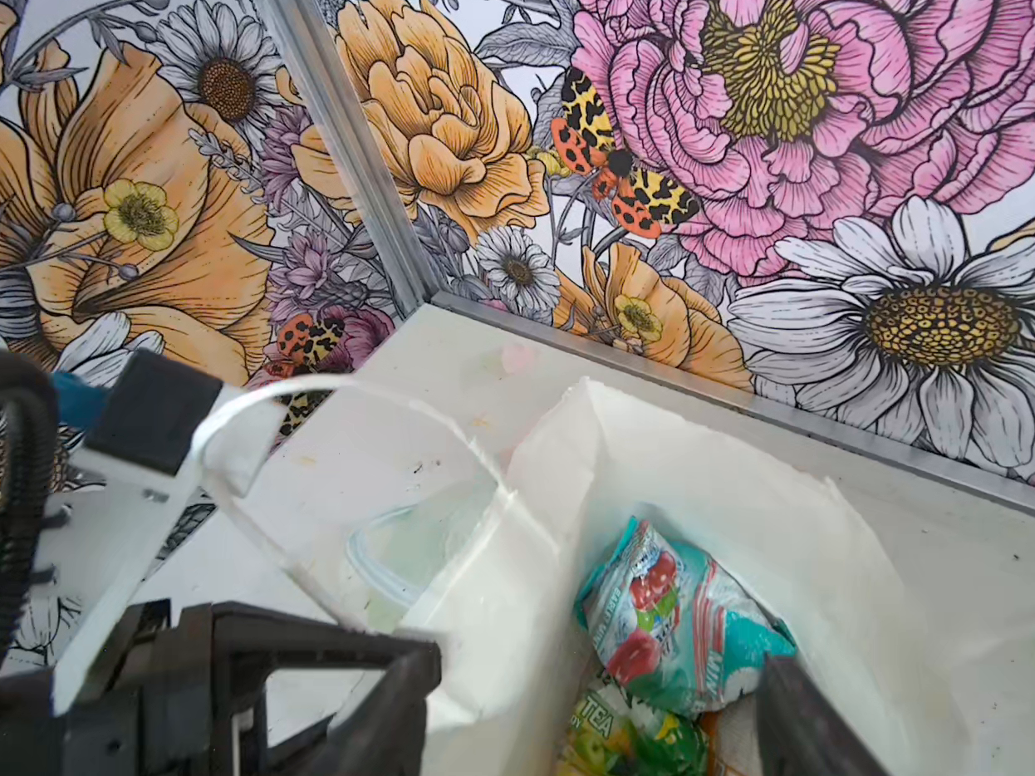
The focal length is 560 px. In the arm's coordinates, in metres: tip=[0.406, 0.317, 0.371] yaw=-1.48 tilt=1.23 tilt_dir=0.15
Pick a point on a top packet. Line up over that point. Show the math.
Top packet: pixel (670, 618)
Where the gripper would land: below the picture
Error right in the picture ≈ 0.014 m
Error up in the picture ≈ 0.096 m
Picture right, in the arm's axes = (cos(yaw), sin(yaw)) = (cos(-1.48), sin(-1.48)) = (0.091, -0.996)
Picture up, in the arm's axes = (-sin(yaw), cos(yaw)) = (0.996, 0.091)
Move = error right × picture right + error up × picture up = 0.014 × (0.091, -0.996) + 0.096 × (0.996, 0.091) = (0.097, -0.005) m
New position = tip + move = (0.406, 0.317) + (0.097, -0.005) = (0.503, 0.312) m
Distance to move = √(0.097² + (-0.005)²) = 0.097 m
Already lined up (within 0.02 m)? 0.097 ≥ 0.02, so no
